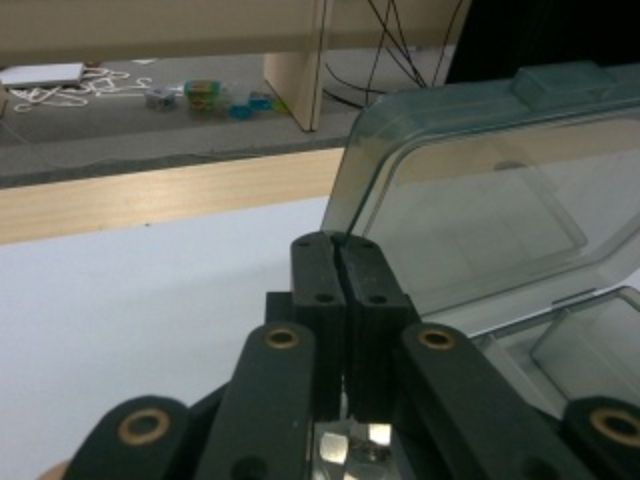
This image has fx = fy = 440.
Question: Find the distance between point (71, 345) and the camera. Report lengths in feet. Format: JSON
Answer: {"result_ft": 0.7}

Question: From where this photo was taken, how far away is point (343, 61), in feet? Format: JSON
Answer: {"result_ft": 7.0}

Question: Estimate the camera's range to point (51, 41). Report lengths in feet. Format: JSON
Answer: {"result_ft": 4.0}

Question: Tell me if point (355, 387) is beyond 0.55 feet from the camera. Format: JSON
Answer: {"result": false}

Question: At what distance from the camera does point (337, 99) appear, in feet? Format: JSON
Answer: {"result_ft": 6.7}

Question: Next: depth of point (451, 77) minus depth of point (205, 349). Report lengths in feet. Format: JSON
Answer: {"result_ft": 3.7}

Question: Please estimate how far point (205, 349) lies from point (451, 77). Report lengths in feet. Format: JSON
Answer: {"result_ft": 4.4}

